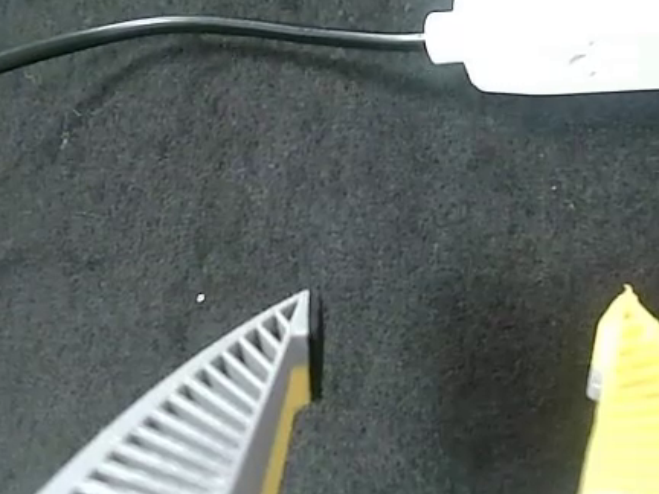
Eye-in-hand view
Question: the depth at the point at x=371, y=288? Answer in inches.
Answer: roughly 6.2 inches

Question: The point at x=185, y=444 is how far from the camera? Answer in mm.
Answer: roughly 92 millimetres

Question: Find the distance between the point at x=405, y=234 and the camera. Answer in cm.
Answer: roughly 15.6 centimetres

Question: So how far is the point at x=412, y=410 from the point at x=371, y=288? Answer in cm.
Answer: roughly 2.7 centimetres

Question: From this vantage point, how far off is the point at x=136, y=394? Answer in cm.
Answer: roughly 17.3 centimetres

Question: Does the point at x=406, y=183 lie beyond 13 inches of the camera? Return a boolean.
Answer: false

